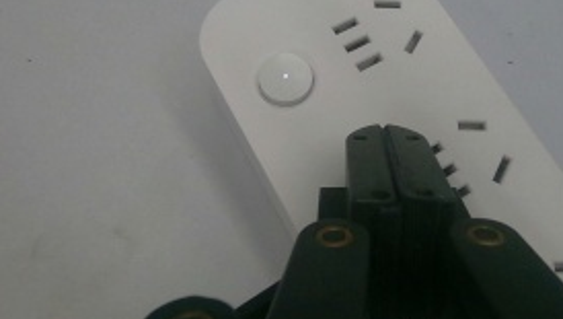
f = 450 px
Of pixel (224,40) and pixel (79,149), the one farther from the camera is pixel (79,149).
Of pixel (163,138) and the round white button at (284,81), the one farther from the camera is pixel (163,138).
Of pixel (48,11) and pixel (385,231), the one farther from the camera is pixel (48,11).
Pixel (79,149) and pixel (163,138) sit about 26 mm from each other.
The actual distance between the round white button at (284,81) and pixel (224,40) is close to 21 mm.
